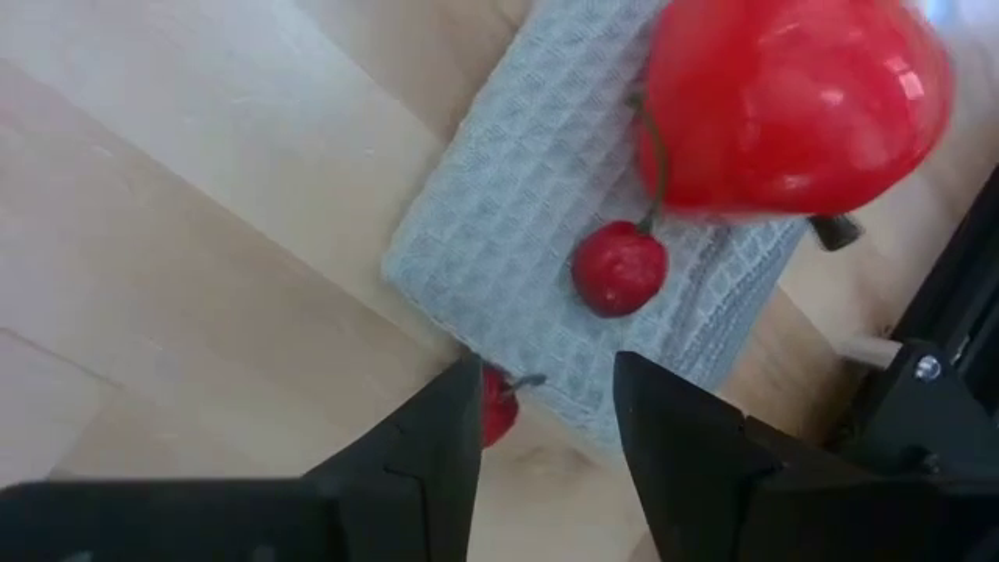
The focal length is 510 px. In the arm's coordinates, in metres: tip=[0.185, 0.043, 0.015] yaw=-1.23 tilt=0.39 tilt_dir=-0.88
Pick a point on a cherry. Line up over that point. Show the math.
Cherry: pixel (618, 269)
Spot straight below the gripper: (518, 346)
Error right in the picture ≈ 0.020 m
Error up in the picture ≈ 0.020 m
Picture right, in the arm's axes = (cos(yaw), sin(yaw)) = (cos(-1.23), sin(-1.23)) = (0.334, -0.942)
Picture up, in the arm's axes = (-sin(yaw), cos(yaw)) = (0.942, 0.334)
Move = error right * picture right + error up * picture up = 0.020 * (0.334, -0.942) + 0.020 * (0.942, 0.334) = (0.026, -0.012) m
Target = tip + move = (0.185, 0.043) + (0.026, -0.012) = (0.211, 0.031) m
Length of the move = sqrt(0.026^2 + (-0.012)^2) = 0.029 m
Lined up already (within 0.02 m)? 0.029 >= 0.02, so no
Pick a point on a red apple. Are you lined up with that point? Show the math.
Red apple: pixel (789, 102)
Spot straight below the gripper: (518, 346)
Error right in the picture ≈ 0.039 m
Error up in the picture ≈ 0.054 m
Picture right, in the arm's axes = (cos(yaw), sin(yaw)) = (cos(-1.23), sin(-1.23)) = (0.334, -0.942)
Picture up, in the arm's axes = (-sin(yaw), cos(yaw)) = (0.942, 0.334)
Move = error right * picture right + error up * picture up = 0.039 * (0.334, -0.942) + 0.054 * (0.942, 0.334) = (0.064, -0.019) m
Target = tip + move = (0.185, 0.043) + (0.064, -0.019) = (0.249, 0.024) m
Length of the move = sqrt(0.064^2 + (-0.019)^2) = 0.067 m
Lined up (within 0.02 m)? 0.067 >= 0.02, so no
